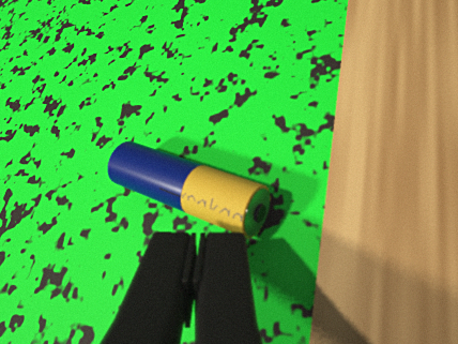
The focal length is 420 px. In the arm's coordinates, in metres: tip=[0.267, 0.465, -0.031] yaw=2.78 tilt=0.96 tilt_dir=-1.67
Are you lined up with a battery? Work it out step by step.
Battery: pixel (191, 188)
Going straight down, the gripper lands at: (219, 265)
Offset right in the picture ≈ -0.002 m
Offset up in the picture ≈ 0.017 m
Picture right, in the arm's axes = (cos(yaw), sin(yaw)) = (cos(2.78), sin(2.78)) = (-0.935, 0.354)
Picture up, in the arm's axes = (-sin(yaw), cos(yaw)) = (-0.354, -0.935)
Move = offset right × picture right + offset up × picture up = -0.002 × (-0.935, 0.354) + 0.017 × (-0.354, -0.935) = (-0.004, -0.017) m
New position = tip + move = (0.267, 0.465) + (-0.004, -0.017) = (0.263, 0.448) m
Length of the move = √((-0.004)² + (-0.017)²) = 0.017 m
Lined up (within 0.02 m)? 0.017 < 0.02, so yes
